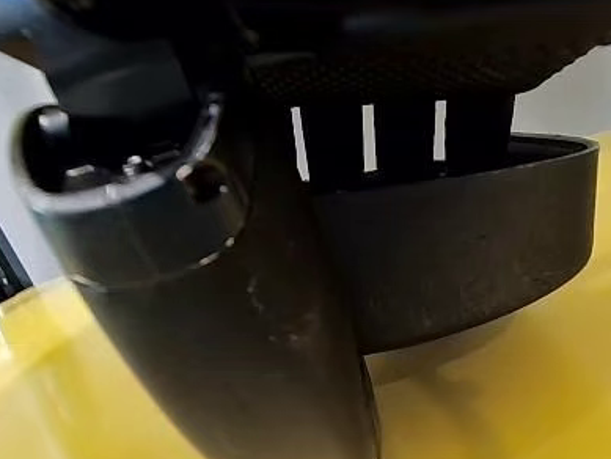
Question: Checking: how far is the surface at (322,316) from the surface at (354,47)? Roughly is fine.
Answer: About 3cm.

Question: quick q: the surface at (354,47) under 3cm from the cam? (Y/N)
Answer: N.

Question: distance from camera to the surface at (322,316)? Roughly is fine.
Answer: About 6cm.

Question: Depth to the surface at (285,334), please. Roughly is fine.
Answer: About 6cm.

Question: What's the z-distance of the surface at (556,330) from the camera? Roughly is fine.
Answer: About 13cm.

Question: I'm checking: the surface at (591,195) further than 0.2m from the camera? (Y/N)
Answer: N.

